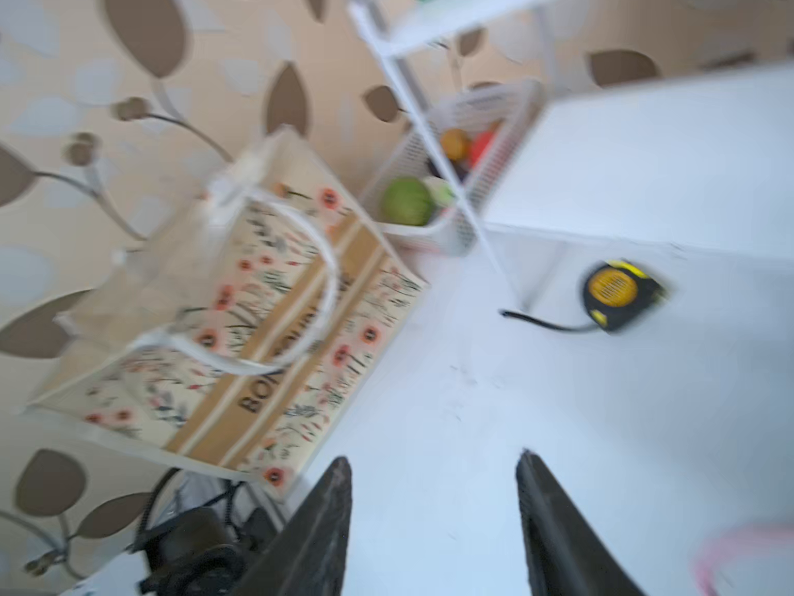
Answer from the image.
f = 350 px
Question: What's the forward offset of the tape measure at (x=620, y=291) from the fingertips along the tool axis?
Answer: In the pointing direction, the distance still to close between the jaws and the tape measure at (x=620, y=291) is 26.5 centimeters.

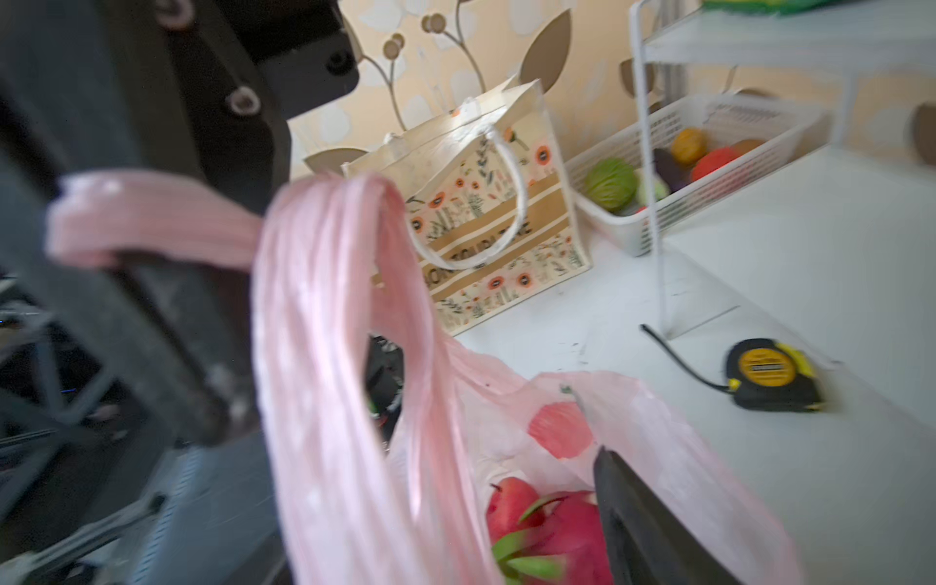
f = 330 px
Question: What's the forward offset of the tape measure from the fingertips along the tool axis?
Answer: In the pointing direction, the distance still to close between the jaws and the tape measure is 19.8 centimeters.

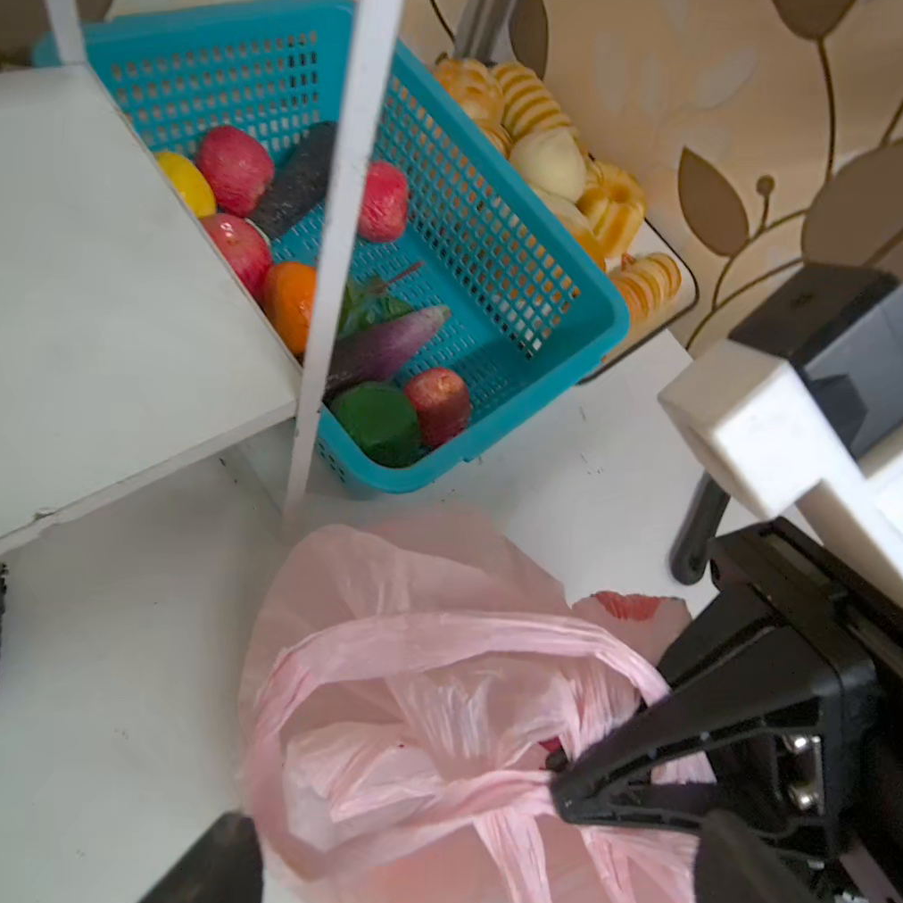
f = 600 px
Question: What's the forward offset of the pink plastic bag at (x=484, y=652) from the fingertips along the tool axis?
Answer: In the pointing direction, the distance still to close between the jaws and the pink plastic bag is 6.9 centimeters.

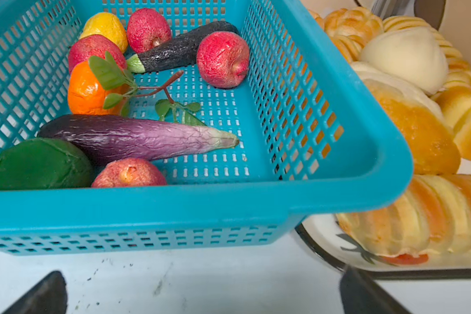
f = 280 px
Question: What's the forward offset of the orange fruit at (x=86, y=91) from the fingertips along the tool axis?
Answer: In the pointing direction, the distance still to close between the jaws and the orange fruit at (x=86, y=91) is 16.5 centimeters.

